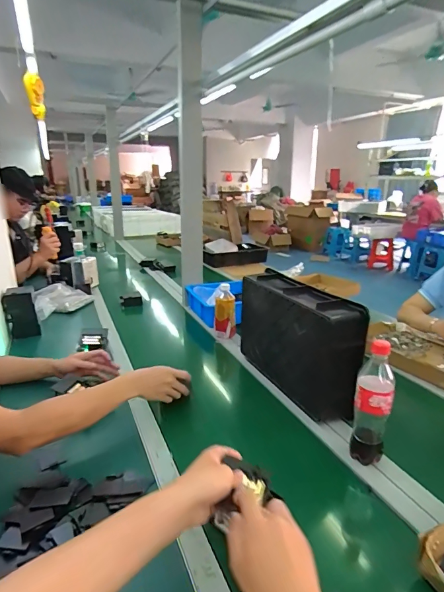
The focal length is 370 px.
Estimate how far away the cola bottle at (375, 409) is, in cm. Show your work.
Edge pixels: (381, 338), (366, 465)
Physical size ~ 23.3 cm
Apparent size = sqrt((381 - 366)**2 + (465 - 338)**2) = 128 px
Depth = focal length * physical size / apparent size = 370 * 23.3 / 128 = 67.4 cm
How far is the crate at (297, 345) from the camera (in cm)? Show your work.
Edge pixels: (313, 287), (313, 420)
Physical size ~ 33.1 cm
Apparent size = 420 - 287 = 133 px
Depth = focal length * physical size / apparent size = 370 * 33.1 / 133 = 92.1 cm
